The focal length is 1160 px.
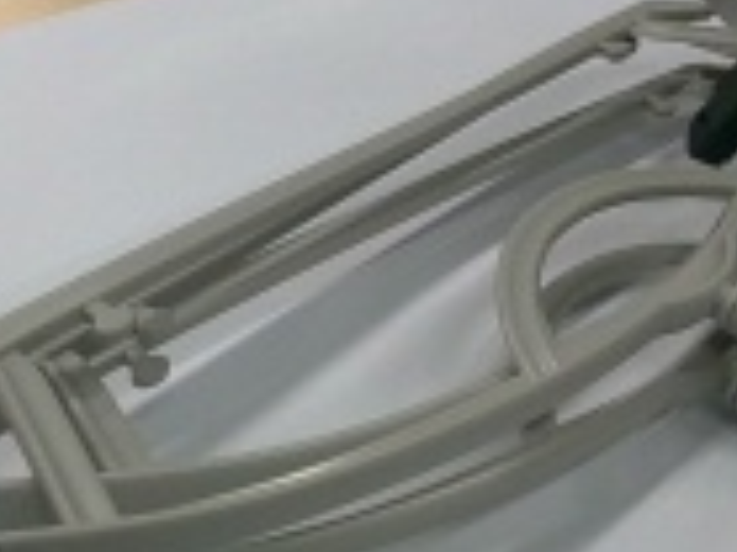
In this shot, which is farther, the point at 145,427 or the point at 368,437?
the point at 145,427

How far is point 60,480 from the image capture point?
0.733ft

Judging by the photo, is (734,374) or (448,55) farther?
(448,55)

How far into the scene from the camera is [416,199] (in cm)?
35.6

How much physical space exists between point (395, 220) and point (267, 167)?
7.0cm

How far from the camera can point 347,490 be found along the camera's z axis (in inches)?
9.01

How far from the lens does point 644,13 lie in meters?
0.44

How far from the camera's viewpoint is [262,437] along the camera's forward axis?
287 mm

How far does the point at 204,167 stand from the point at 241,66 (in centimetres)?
8.6

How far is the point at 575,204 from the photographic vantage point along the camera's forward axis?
31.7cm

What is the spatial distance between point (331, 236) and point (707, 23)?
7.70 inches

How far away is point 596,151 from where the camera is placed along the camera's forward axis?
1.339 ft

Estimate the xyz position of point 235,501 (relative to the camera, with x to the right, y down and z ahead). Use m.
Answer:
(-0.026, 0.043, 0.220)

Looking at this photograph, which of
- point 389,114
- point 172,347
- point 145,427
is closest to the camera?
point 145,427

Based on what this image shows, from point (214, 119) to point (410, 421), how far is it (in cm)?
22.3

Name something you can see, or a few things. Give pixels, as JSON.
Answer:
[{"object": "hangers", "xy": [395, 358]}]

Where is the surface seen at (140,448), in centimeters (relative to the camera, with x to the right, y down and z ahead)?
(-4.8, 3.6, 24.2)

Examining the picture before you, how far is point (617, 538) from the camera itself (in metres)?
0.27
